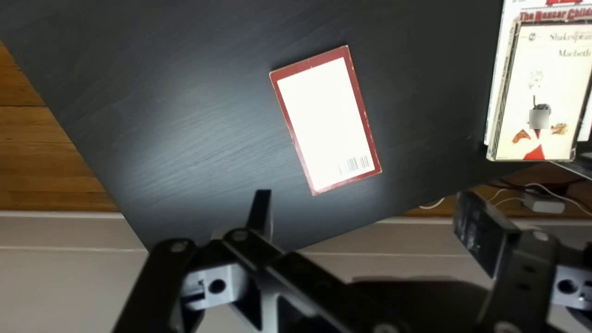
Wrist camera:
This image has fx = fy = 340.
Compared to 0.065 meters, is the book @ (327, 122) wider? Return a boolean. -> true
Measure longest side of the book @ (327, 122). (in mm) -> 190 millimeters
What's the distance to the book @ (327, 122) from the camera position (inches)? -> 18.8 inches
